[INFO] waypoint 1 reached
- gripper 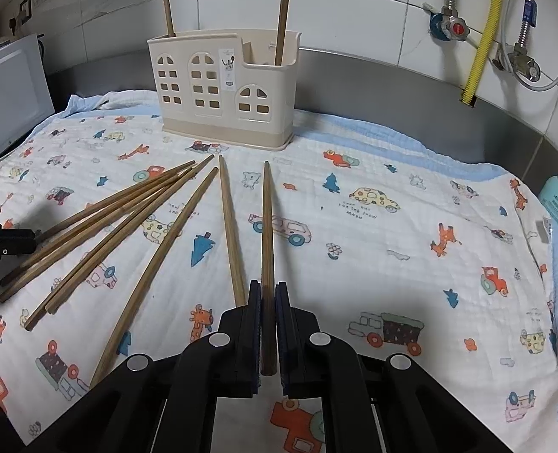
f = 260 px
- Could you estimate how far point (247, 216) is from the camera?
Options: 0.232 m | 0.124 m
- 0.232 m
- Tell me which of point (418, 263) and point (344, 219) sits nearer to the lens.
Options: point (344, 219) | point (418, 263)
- point (418, 263)
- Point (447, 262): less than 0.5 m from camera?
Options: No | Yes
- Yes
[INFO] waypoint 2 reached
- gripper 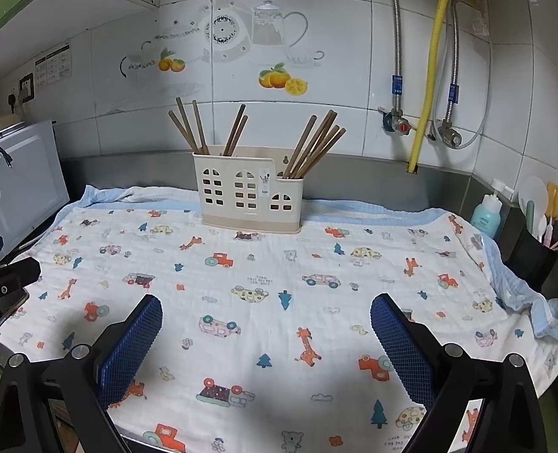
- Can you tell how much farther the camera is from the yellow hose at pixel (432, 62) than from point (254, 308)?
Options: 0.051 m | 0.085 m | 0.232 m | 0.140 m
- 0.051 m
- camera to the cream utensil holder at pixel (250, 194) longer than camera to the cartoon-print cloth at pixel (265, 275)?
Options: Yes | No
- Yes
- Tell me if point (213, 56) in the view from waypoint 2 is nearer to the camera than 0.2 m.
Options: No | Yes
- No
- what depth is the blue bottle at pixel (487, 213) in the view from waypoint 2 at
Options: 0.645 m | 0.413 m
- 0.413 m
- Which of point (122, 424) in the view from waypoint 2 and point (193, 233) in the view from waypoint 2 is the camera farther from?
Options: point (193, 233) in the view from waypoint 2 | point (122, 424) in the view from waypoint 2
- point (193, 233) in the view from waypoint 2
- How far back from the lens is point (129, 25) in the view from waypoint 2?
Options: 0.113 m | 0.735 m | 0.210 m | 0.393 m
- 0.393 m
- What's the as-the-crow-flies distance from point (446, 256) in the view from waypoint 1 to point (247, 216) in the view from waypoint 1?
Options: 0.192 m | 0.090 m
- 0.192 m
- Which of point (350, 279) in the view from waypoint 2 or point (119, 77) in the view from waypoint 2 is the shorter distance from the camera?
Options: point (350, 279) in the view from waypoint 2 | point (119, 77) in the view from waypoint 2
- point (350, 279) in the view from waypoint 2
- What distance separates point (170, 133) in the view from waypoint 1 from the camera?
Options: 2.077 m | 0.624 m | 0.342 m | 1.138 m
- 0.342 m
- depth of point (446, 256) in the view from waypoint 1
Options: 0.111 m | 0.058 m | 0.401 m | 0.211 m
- 0.211 m
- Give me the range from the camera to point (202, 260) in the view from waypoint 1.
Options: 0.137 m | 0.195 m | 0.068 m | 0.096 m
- 0.195 m
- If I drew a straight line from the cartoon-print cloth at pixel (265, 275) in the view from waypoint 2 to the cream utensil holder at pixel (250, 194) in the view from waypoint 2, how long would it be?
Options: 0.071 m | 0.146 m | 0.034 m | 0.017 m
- 0.146 m
